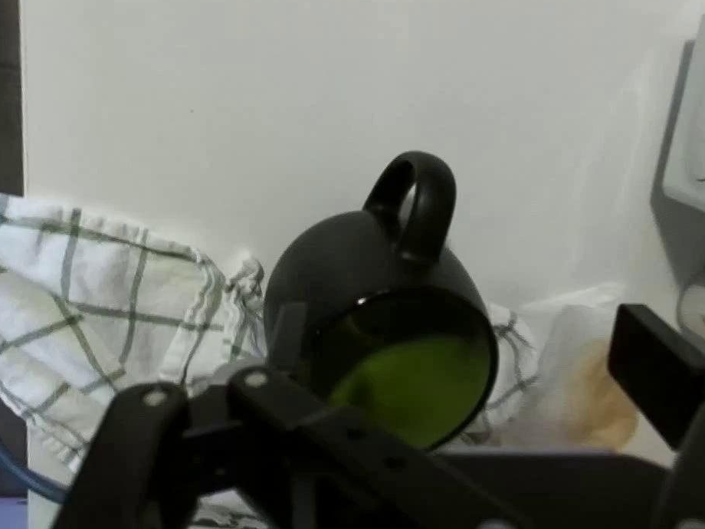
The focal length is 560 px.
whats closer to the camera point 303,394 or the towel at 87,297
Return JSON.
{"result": "point 303,394"}
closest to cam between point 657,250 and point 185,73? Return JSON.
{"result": "point 185,73"}
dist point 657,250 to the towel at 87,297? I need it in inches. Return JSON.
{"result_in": 13.8}
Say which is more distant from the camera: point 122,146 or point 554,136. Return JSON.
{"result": "point 554,136"}
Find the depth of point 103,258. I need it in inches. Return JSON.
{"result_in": 11.5}
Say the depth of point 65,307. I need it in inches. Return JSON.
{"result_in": 11.6}
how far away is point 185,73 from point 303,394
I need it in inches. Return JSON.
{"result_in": 8.6}
